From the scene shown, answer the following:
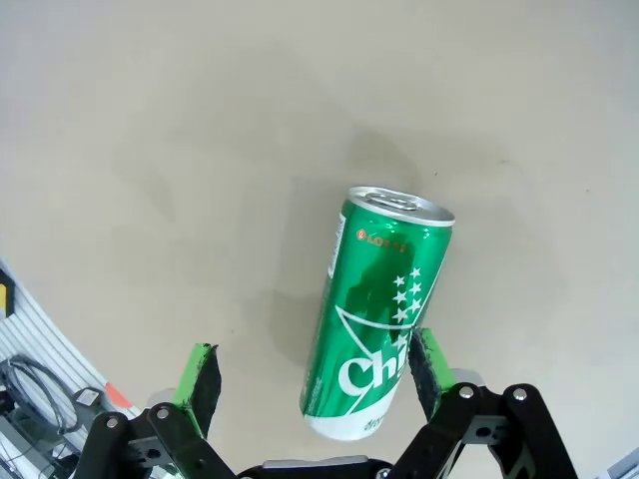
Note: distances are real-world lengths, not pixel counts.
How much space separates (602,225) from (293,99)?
19.3 centimetres

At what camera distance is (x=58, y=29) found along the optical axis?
0.164 metres

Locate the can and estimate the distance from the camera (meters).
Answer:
(375, 320), 0.149 meters

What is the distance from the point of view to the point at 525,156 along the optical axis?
0.535 ft

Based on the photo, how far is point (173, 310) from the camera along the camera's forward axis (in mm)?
219

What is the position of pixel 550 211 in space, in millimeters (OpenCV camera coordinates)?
(129, -20, 170)

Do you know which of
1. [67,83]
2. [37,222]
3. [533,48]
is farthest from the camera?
[37,222]

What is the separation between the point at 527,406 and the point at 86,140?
259 millimetres

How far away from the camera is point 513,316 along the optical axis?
19.3cm

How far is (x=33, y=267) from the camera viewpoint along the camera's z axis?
227mm

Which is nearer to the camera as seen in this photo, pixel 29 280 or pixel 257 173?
pixel 257 173

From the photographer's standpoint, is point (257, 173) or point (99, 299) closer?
point (257, 173)

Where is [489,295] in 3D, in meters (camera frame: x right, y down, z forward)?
(0.099, 0.029, 0.190)

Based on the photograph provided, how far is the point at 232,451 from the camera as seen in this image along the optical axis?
0.854ft

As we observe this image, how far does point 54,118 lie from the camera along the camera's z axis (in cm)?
18.5

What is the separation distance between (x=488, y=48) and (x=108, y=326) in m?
0.305

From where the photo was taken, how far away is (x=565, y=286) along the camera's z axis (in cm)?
18.3

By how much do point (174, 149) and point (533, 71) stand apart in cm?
20.0
